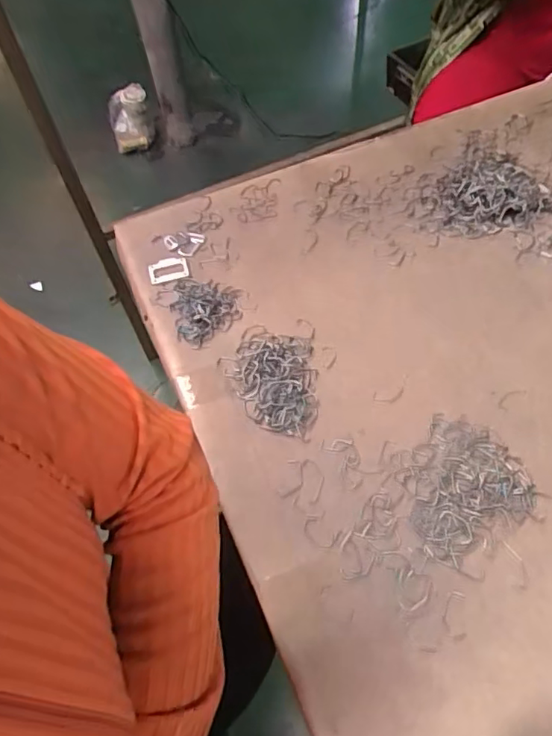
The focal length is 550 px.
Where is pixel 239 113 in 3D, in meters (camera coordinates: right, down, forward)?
(-0.152, -1.072, 2.320)

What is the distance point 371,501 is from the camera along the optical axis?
535mm

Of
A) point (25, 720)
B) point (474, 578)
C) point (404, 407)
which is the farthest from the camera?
point (404, 407)

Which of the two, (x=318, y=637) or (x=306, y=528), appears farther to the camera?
(x=306, y=528)

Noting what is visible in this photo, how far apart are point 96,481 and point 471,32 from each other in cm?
111.1

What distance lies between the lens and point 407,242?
719 mm

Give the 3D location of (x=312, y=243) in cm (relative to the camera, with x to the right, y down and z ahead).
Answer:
(4.7, -16.2, 72.1)

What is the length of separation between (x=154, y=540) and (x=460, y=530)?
31.6 cm

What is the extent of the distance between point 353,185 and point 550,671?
0.617m

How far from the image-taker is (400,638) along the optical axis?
18.48 inches

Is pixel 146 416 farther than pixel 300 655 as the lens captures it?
No

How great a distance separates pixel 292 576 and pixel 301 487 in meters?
0.085

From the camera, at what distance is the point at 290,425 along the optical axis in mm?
583

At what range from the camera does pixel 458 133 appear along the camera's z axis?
0.849 meters

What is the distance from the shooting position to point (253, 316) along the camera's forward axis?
0.669m

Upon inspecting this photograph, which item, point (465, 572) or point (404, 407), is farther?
point (404, 407)

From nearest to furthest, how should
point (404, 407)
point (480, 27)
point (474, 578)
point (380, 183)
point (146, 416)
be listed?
point (146, 416) → point (474, 578) → point (404, 407) → point (380, 183) → point (480, 27)

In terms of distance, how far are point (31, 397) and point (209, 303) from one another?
429 mm

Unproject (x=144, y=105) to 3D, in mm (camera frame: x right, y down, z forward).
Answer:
(-545, -1086, 2285)

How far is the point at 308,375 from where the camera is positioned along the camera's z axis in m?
0.615

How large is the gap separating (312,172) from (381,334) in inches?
12.25

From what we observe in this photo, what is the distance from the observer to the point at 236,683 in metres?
0.891

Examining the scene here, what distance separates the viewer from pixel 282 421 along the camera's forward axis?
0.585 meters
